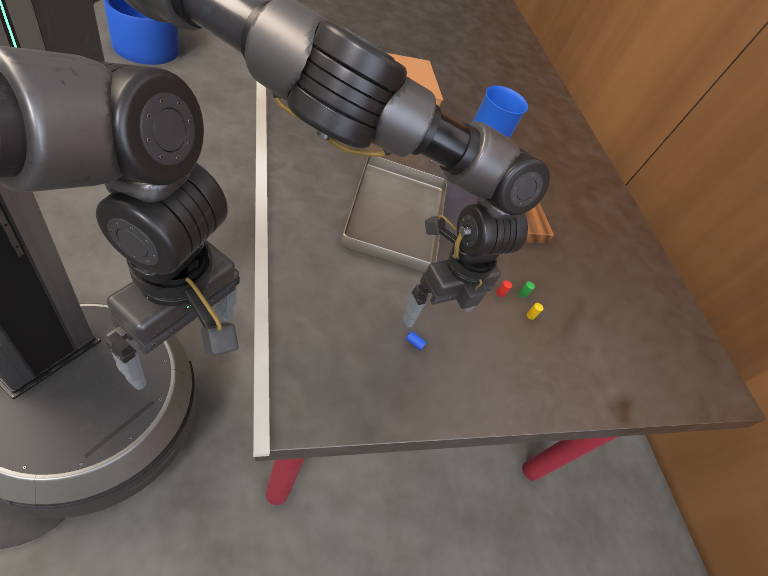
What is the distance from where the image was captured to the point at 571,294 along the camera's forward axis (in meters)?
1.093

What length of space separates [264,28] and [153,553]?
1.335 m

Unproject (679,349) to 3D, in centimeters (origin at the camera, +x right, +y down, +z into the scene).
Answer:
(66.1, 13.7, 108.1)

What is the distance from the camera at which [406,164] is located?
121.1 cm

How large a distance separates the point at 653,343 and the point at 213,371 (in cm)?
128.6

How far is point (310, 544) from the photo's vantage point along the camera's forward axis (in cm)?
138.0

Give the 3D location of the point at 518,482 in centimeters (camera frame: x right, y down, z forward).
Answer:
(46.0, 66.5, 165.3)

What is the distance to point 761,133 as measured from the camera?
152.0 centimetres

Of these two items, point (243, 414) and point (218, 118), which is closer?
point (243, 414)

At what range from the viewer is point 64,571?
3.952 ft

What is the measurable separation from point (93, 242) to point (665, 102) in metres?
2.221

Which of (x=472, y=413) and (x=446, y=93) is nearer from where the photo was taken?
(x=472, y=413)

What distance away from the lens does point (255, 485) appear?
1.433 meters

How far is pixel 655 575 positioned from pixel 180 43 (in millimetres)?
3182

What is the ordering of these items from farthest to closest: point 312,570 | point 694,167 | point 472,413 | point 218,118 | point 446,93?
point 218,118 → point 694,167 → point 446,93 → point 312,570 → point 472,413

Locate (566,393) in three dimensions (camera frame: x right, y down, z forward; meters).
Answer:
(0.351, 0.203, 0.929)

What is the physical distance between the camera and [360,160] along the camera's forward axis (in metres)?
1.173

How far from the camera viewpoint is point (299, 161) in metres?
1.114

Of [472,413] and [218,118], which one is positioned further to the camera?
[218,118]

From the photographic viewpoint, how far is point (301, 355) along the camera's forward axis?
32.66 inches

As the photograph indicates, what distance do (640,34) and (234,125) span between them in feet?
6.017

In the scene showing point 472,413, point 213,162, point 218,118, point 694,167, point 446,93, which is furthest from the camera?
point 218,118

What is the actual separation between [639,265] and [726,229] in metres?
0.657
